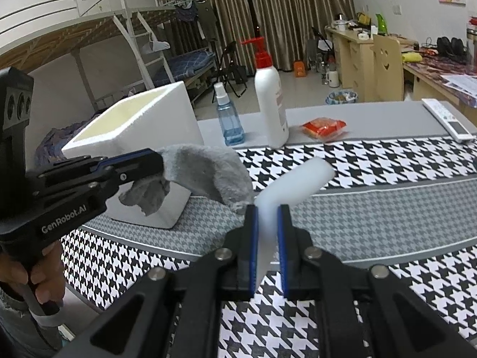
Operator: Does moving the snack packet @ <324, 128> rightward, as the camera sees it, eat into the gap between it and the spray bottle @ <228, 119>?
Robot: no
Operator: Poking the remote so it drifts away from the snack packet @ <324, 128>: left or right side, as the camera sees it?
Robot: left
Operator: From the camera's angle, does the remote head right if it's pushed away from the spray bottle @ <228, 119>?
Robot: yes
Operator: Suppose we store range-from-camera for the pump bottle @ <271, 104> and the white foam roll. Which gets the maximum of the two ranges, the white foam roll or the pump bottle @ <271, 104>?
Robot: the pump bottle
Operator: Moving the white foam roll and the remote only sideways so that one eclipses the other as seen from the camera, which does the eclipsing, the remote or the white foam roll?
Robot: the white foam roll
